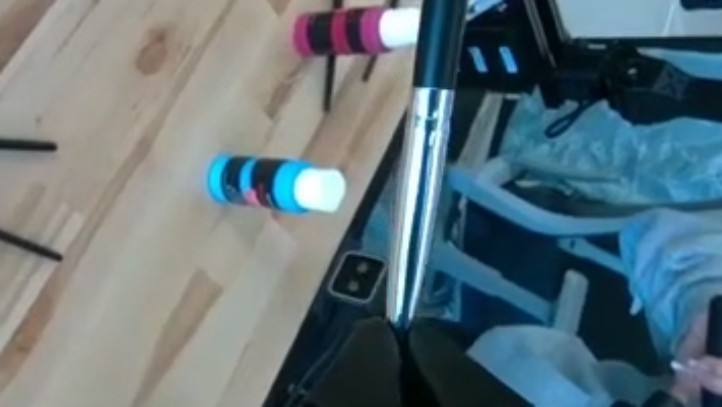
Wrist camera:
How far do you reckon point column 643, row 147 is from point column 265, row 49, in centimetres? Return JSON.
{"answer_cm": 205.6}
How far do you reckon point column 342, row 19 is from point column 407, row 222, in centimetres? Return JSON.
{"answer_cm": 41.9}
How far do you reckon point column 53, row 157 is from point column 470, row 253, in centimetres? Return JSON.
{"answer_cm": 126.1}
